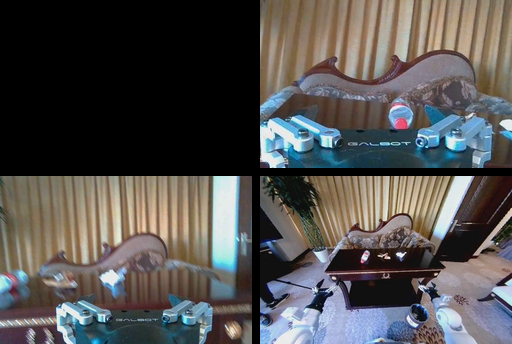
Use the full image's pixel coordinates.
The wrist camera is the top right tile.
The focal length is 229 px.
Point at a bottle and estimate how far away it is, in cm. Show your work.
Position in the image: (400, 115)
Opposite edges: (388, 113), (413, 113)
Apparent size = 413 − 388 = 25 px
True size ≈ 7.6 cm
Depth = focal length × true size / apparent size = 229 × 7.6 / 25 = 69.6 cm
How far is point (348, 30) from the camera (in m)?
2.62
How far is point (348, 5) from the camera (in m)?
2.60
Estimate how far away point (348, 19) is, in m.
2.61
